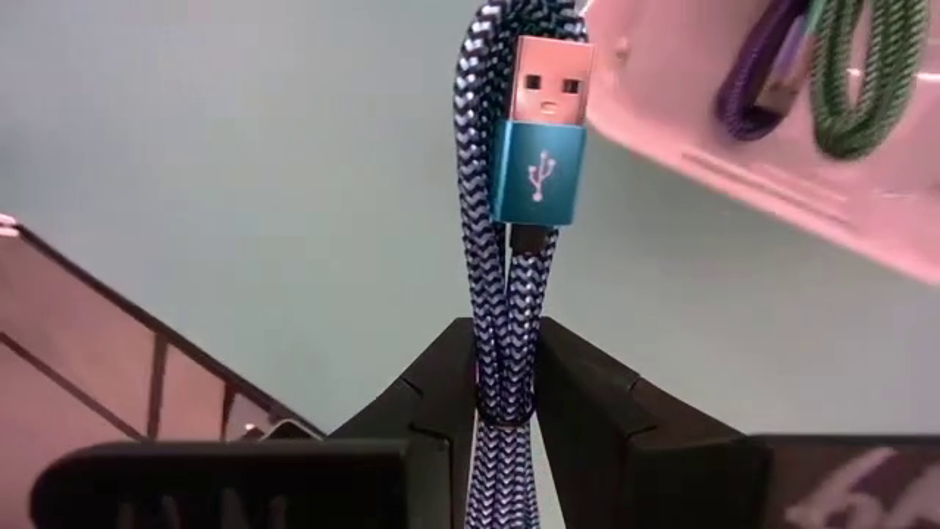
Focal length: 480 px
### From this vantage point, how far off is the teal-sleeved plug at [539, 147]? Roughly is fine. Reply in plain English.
The estimated depth of the teal-sleeved plug at [539, 147] from the camera is 8 cm.

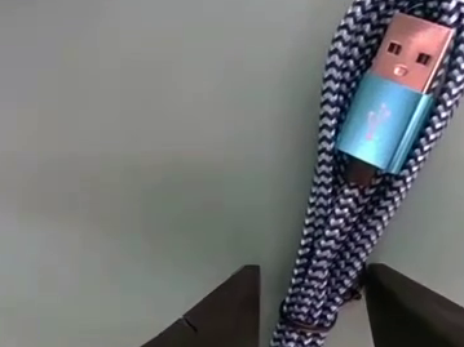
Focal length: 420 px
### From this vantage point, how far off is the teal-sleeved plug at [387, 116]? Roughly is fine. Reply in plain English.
The estimated depth of the teal-sleeved plug at [387, 116] from the camera is 9 cm.

